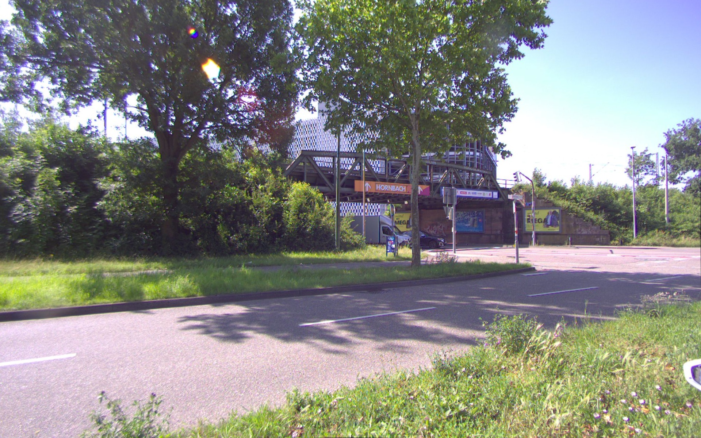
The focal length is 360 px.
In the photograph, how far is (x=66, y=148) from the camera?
20.1 m

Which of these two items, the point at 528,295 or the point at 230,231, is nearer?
the point at 528,295

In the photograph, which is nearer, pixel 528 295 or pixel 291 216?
pixel 528 295

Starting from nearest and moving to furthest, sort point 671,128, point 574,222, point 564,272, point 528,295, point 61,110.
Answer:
point 528,295, point 564,272, point 61,110, point 574,222, point 671,128

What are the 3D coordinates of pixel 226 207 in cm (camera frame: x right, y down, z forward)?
(-775, -85, 2192)

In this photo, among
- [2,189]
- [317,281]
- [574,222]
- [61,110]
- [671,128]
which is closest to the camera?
[317,281]

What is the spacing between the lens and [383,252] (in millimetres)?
20053

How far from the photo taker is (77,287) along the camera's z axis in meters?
7.72

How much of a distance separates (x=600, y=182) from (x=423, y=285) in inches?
2040

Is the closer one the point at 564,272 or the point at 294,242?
the point at 564,272

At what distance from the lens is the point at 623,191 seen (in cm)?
4403

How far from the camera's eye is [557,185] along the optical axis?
44.5 m

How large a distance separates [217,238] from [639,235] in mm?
42398

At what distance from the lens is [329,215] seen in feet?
86.4

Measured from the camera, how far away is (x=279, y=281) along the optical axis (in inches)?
383

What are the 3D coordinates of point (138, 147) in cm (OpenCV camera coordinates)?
(-1076, -357, 1798)

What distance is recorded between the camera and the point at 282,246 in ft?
69.8

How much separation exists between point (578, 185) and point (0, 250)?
51414 millimetres

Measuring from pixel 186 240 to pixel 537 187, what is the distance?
39959 mm

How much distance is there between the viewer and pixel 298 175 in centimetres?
3279

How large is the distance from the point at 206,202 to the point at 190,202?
3.06 feet

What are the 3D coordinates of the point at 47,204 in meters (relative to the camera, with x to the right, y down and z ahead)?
(-14.83, -0.80, 17.45)

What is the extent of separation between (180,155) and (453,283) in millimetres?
17081
